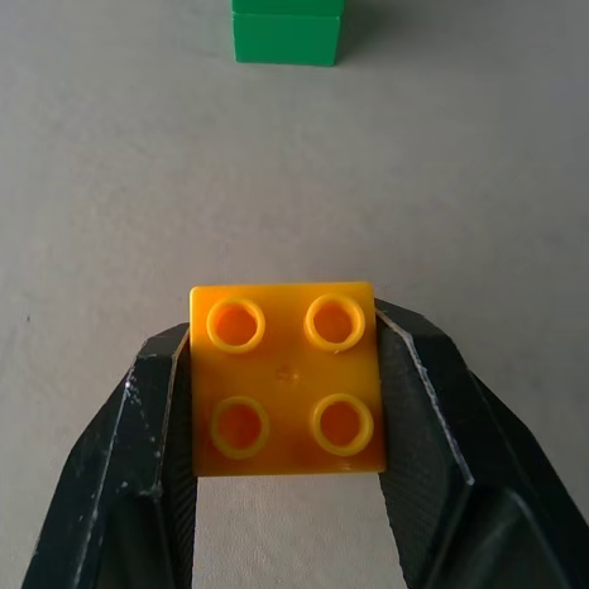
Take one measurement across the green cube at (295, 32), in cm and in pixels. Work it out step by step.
True size ≈ 3.0 cm
Edge pixels: (234, 32), (338, 32)
Size in the image = 338 − 234 = 104 px
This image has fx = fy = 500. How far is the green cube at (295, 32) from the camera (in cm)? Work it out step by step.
Depth = focal length × true size / size in the image = 500 × 3.0 / 104 = 14.4 cm
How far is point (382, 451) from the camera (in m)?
0.085
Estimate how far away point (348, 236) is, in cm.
13.3
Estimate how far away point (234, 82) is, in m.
0.153
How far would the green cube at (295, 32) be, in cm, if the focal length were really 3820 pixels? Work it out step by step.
Depth = focal length × true size / size in the image = 3820 × 3.0 / 104 = 110.2 cm
